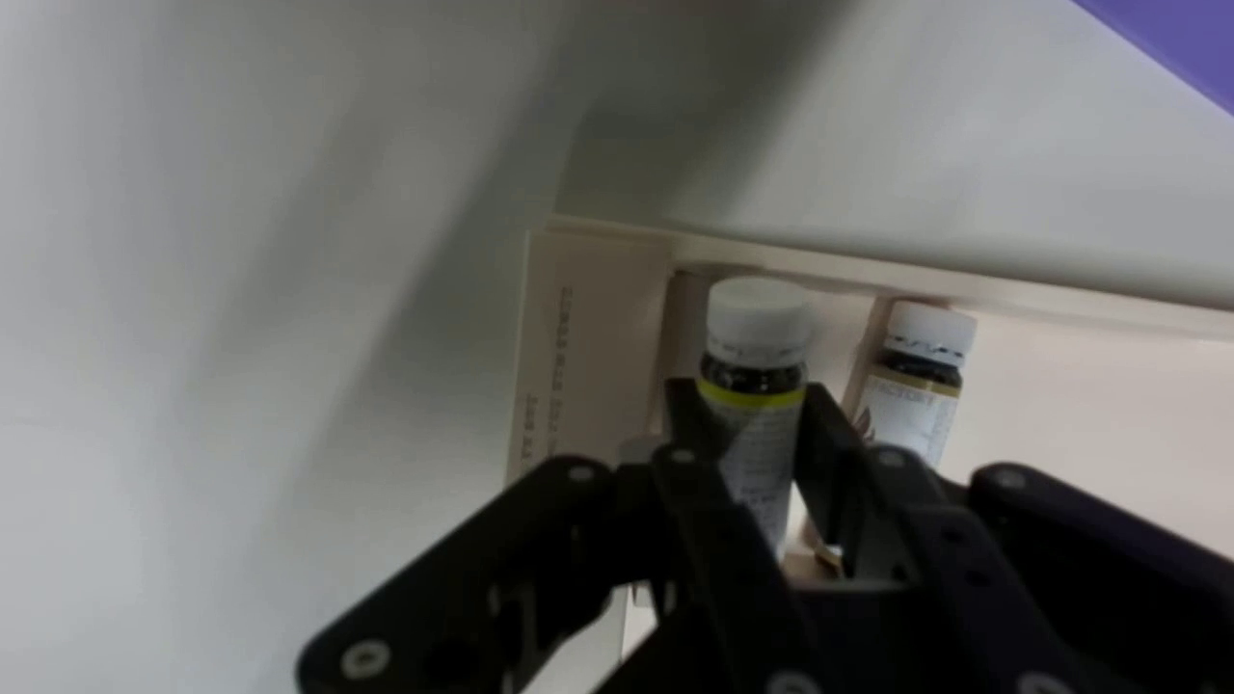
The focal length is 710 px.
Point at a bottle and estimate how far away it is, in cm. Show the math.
Location: (759, 424)
Opposite edges: (711, 408), (798, 420)
Apparent size = √((798 - 711)² + (420 - 408)²) = 88 px
Real size ≈ 1.9 cm
Depth = focal length · real size / apparent size = 710 · 1.9 / 88 = 15.3 cm
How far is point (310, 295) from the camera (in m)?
0.197
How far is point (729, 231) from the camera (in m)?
0.204
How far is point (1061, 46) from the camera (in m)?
0.205
